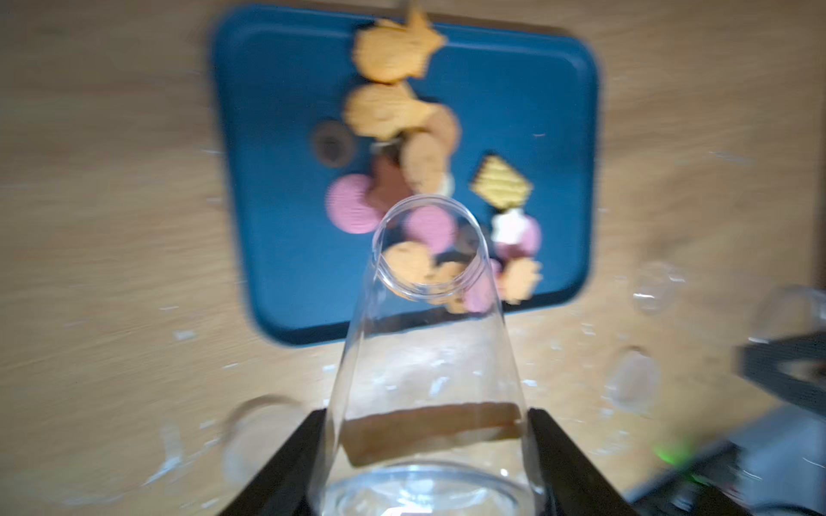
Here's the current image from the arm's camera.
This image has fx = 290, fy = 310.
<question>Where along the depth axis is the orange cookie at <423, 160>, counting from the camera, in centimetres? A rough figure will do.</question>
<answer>22</answer>
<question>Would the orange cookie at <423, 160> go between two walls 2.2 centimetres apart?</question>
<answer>no</answer>
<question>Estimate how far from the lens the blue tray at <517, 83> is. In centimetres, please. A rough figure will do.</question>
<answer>25</answer>
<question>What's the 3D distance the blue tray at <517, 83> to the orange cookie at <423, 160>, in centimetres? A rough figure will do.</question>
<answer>11</answer>
